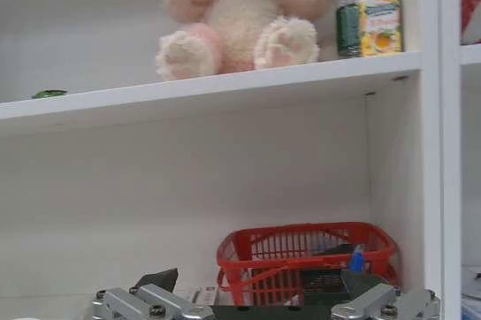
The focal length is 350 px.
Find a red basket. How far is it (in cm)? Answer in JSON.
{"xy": [263, 262], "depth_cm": 45.2}
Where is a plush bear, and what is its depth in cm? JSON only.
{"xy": [244, 26], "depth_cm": 44.1}
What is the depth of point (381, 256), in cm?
44.1
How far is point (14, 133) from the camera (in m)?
0.572
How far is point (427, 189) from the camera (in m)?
0.363
